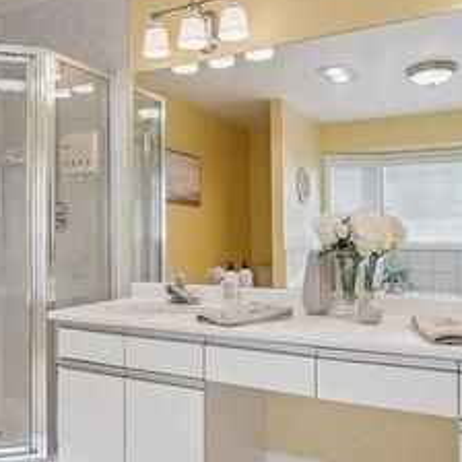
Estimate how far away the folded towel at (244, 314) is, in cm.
184.4
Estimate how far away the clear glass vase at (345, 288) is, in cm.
191.3
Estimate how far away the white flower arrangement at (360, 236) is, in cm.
187.6
